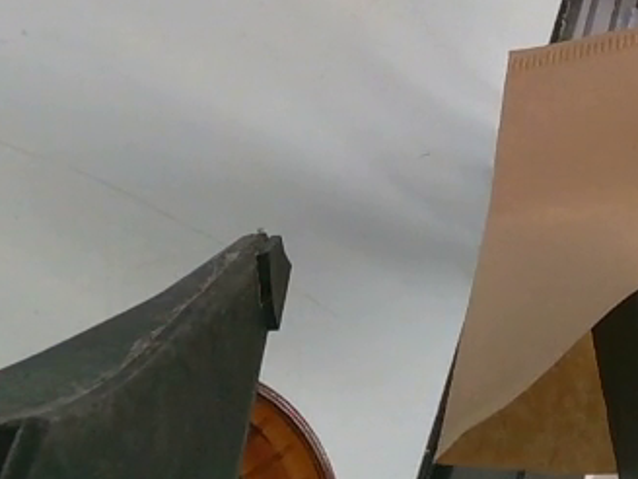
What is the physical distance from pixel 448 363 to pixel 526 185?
412 mm

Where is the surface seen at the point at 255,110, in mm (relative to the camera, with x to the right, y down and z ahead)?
(-42, -88, 520)

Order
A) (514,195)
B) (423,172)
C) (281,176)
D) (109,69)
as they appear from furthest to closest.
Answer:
(423,172) > (281,176) > (109,69) > (514,195)

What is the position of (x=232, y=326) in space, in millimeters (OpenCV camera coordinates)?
(-13, 14, 128)

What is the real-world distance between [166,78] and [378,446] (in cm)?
27.1

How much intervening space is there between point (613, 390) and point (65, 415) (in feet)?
0.288

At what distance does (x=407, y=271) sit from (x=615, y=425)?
426mm

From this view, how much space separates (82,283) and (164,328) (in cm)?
35.5

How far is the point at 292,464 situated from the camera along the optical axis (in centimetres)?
26.3

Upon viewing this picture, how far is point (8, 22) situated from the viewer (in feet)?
1.491

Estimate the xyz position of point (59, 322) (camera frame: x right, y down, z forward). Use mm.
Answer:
(-135, 42, 432)

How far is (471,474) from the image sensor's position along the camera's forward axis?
0.532 m

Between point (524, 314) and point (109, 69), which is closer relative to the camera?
point (524, 314)

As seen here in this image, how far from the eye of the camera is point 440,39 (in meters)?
0.621

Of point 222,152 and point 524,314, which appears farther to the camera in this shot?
point 222,152

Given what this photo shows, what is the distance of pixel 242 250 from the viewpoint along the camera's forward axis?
5.54 inches

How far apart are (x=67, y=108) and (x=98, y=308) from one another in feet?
0.385

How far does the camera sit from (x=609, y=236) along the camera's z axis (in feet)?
0.430

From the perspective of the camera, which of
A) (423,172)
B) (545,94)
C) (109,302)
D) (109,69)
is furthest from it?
(423,172)

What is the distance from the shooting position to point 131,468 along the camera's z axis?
9.0cm

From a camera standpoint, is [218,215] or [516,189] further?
[218,215]

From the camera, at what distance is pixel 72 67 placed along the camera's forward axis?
0.466 m

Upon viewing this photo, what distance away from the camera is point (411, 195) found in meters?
0.567
